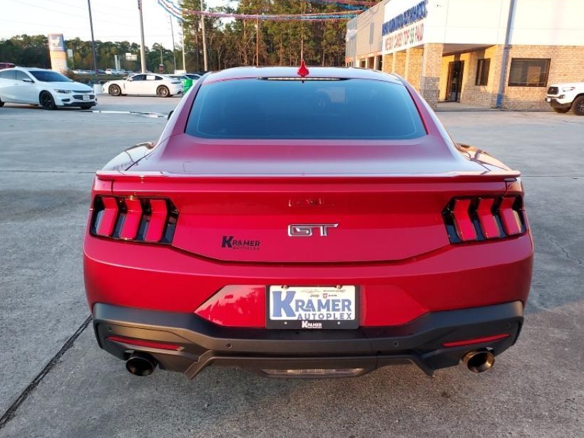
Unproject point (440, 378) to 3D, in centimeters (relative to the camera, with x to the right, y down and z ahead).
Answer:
(79, 85, 253)

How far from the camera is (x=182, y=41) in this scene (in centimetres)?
7518

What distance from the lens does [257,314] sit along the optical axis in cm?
186

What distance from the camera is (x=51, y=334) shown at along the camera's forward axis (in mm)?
2987

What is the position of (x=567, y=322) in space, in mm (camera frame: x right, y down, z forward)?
(1831, 688, 3119)

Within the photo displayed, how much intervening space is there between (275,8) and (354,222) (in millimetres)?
83187

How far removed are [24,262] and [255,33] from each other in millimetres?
78996

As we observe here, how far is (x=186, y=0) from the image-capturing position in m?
80.3

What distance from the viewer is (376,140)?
8.20 ft

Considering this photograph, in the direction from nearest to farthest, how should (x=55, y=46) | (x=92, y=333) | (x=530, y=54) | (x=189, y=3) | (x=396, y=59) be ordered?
(x=92, y=333) < (x=530, y=54) < (x=396, y=59) < (x=55, y=46) < (x=189, y=3)

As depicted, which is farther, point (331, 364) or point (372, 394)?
point (372, 394)

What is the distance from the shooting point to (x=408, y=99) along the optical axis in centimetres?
292

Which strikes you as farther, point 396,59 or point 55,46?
point 55,46

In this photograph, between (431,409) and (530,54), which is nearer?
(431,409)

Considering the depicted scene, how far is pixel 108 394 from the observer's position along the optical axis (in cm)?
243

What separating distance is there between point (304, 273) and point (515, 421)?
4.25 ft

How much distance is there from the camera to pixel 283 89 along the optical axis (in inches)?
116

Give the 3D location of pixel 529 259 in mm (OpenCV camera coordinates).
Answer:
(995, 169, 1987)

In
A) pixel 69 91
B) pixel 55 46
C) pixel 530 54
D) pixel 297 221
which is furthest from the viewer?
pixel 55 46

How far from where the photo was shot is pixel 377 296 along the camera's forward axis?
6.05 ft

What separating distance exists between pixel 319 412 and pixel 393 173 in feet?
3.94

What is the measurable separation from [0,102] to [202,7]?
59852 mm

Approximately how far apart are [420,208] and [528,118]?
2007 cm
